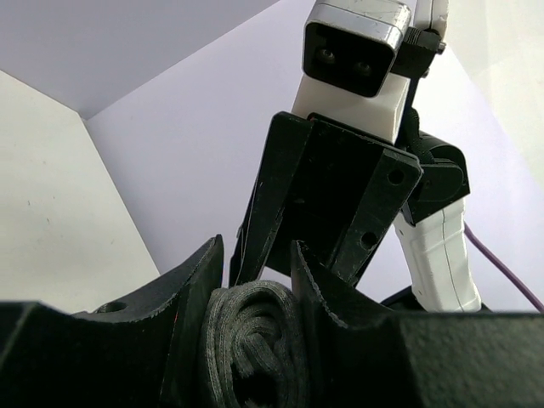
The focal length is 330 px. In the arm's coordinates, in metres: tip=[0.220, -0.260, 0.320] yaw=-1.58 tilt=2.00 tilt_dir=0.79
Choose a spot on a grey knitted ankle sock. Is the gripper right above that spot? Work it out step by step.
Grey knitted ankle sock: at (252, 352)
Spot straight below the gripper: left of the image
Error right in the image ≈ 0.023 m
Error up in the image ≈ -0.049 m
Image right, in the arm's axes = (cos(yaw), sin(yaw)) = (cos(-1.58), sin(-1.58)) = (-0.009, -1.000)
Image up, in the arm's axes = (-sin(yaw), cos(yaw)) = (1.000, -0.009)
Move = error right × image right + error up × image up = 0.023 × (-0.009, -1.000) + (-0.049) × (1.000, -0.009) = (-0.049, -0.023) m
New position = tip + move = (0.220, -0.260) + (-0.049, -0.023) = (0.171, -0.283) m
Length of the move = √((-0.049)² + (-0.023)²) = 0.054 m
Lined up (within 0.02 m)? 0.054 ≥ 0.02, so no
